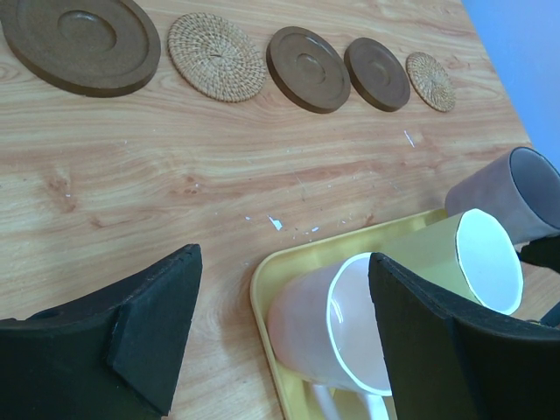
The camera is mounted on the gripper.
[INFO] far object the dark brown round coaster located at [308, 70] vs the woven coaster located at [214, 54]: dark brown round coaster
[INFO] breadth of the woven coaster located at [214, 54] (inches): 3.9
